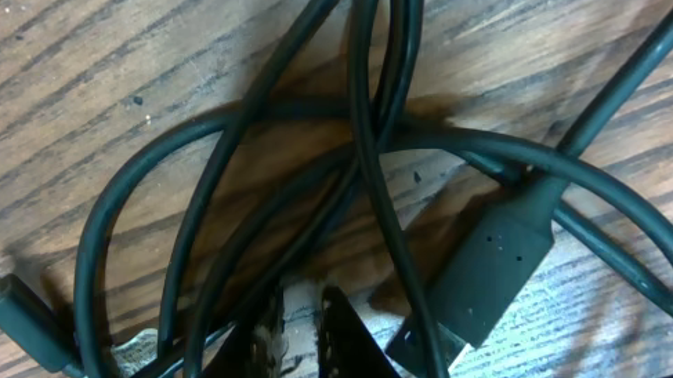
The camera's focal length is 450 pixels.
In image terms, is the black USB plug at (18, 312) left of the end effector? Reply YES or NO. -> YES.
